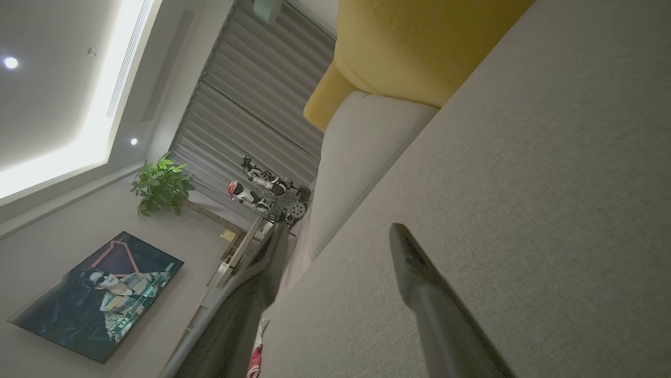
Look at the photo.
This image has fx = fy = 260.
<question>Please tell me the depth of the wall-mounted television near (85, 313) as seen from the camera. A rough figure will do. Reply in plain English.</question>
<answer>Estimated at 2.0 m.</answer>
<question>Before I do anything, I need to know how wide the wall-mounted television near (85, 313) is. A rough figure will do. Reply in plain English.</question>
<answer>Probably around 0.8 m.</answer>
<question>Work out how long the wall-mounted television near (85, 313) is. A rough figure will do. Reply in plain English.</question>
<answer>Somewhere around 1.2 m.</answer>
